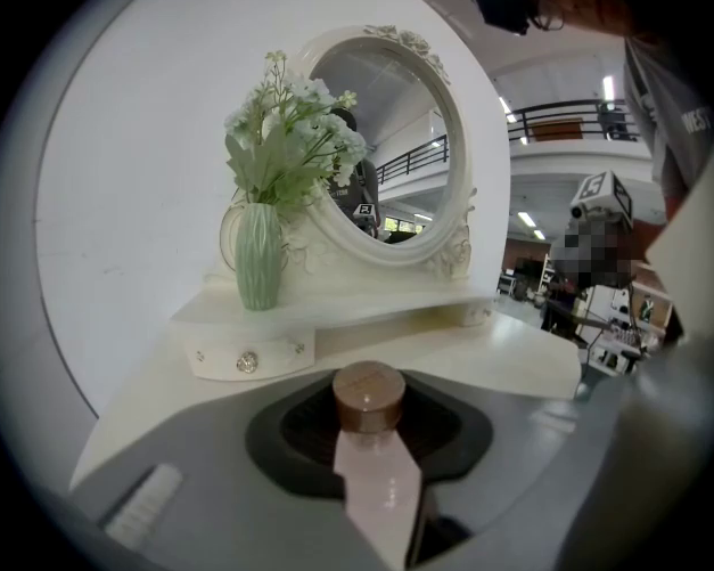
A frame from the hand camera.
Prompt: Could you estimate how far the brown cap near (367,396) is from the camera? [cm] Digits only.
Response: 7.6

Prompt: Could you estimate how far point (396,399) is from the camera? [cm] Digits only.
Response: 7.5

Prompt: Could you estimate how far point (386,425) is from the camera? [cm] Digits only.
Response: 7.4

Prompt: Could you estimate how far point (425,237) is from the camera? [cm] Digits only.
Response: 45.9

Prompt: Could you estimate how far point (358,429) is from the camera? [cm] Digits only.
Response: 7.4

